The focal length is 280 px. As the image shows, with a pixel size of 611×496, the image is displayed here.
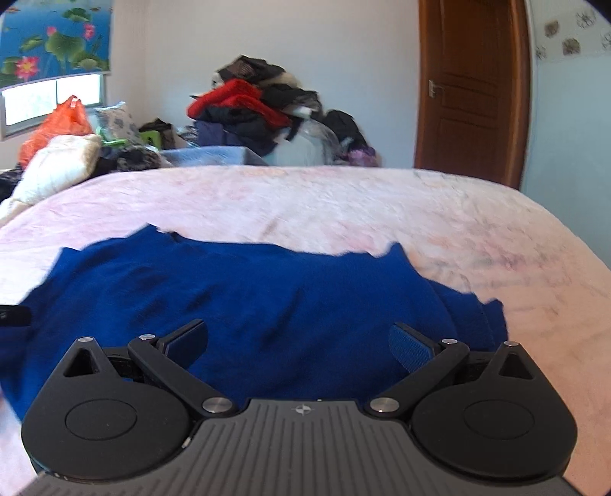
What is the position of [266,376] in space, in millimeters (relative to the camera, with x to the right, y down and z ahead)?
(-22, 73, 159)

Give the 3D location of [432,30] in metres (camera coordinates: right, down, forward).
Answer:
(1.029, -1.768, 1.537)

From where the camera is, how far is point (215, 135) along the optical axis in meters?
1.581

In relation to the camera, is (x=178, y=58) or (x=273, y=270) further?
(x=178, y=58)

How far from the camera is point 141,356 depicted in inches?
2.89

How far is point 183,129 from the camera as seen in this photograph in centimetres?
168.7

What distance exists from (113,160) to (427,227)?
95.8cm

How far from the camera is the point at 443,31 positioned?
4.970 ft

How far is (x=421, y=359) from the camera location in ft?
0.316

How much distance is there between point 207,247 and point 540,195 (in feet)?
4.164

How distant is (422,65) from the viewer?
1736 mm

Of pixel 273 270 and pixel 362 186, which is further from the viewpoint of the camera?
pixel 362 186

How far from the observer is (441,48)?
1.601m

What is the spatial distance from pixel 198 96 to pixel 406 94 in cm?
163.9

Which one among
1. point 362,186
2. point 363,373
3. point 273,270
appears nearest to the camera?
point 363,373

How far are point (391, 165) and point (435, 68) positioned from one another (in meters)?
0.939

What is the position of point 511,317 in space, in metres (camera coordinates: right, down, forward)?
(0.185, 0.056, 0.197)

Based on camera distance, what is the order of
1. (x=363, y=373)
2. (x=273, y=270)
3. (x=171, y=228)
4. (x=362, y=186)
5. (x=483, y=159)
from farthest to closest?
(x=483, y=159)
(x=362, y=186)
(x=171, y=228)
(x=273, y=270)
(x=363, y=373)

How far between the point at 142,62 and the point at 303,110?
2022 millimetres

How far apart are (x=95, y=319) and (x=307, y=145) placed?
1791 millimetres

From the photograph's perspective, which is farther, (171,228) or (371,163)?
(371,163)

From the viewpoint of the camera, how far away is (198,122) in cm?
164.1

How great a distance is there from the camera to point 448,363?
2.89 inches
